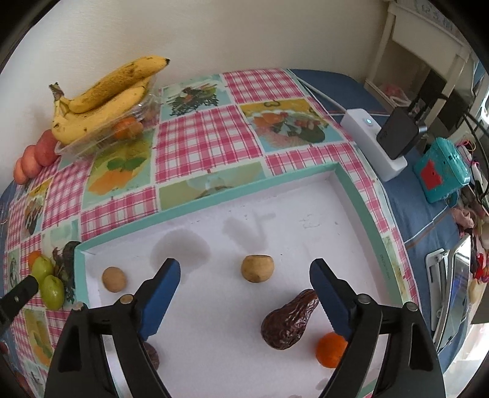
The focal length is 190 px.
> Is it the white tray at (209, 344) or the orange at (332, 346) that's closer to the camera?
the orange
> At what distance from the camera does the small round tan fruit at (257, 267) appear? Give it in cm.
13.8 centimeters
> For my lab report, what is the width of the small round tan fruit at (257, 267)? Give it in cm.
2.6 centimeters
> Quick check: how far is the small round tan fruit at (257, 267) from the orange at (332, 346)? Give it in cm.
9.2 centimeters
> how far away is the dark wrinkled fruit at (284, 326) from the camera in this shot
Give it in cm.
11.3 centimeters
